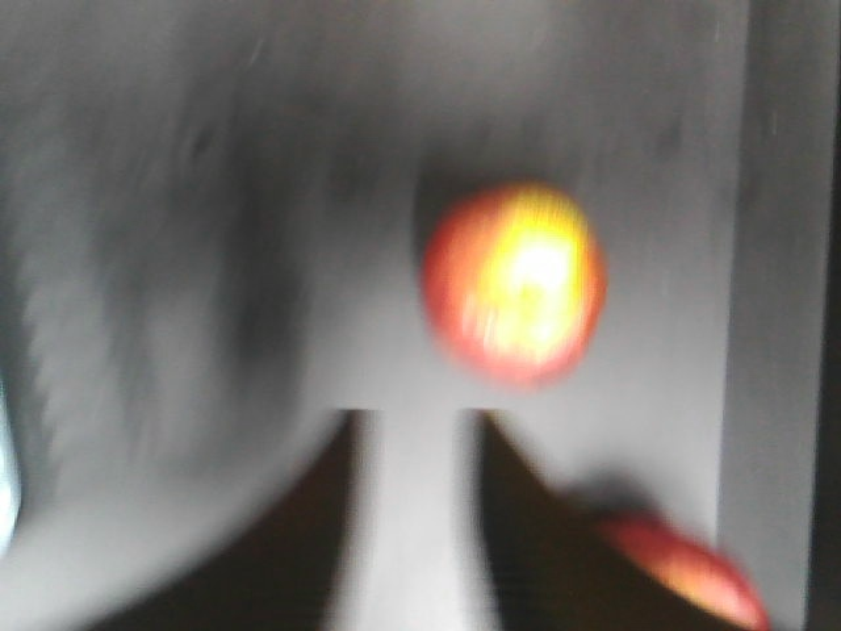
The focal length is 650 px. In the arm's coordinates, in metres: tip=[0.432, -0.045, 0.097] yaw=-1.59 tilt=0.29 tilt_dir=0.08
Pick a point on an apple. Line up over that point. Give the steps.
Apple: at (515, 276)
Where the gripper would land: (432, 325)
Error right in the image ≈ 0.031 m
Error up in the image ≈ 0.029 m
Image right, in the arm's axes = (cos(yaw), sin(yaw)) = (cos(-1.59), sin(-1.59)) = (-0.019, -1.000)
Image up, in the arm's axes = (-sin(yaw), cos(yaw)) = (1.000, -0.019)
Move = error right * image right + error up * image up = 0.031 * (-0.019, -1.000) + 0.029 * (1.000, -0.019) = (0.028, -0.032) m
Goal = tip + move = (0.432, -0.045) + (0.028, -0.032) = (0.460, -0.077) m
Distance to move = sqrt(0.028^2 + (-0.032)^2) = 0.043 m
Already lined up (within 0.02 m)? 0.043 >= 0.02, so no
